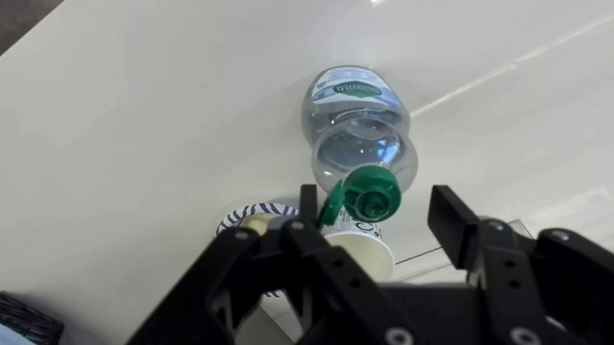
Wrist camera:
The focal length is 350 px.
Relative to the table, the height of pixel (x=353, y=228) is 0.11 m.
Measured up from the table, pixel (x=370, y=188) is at 0.22 m.
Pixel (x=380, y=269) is 0.11 m above the table.
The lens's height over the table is 0.37 m.
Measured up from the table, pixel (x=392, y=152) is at 0.18 m.
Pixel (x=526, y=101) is 0.00 m above the table.
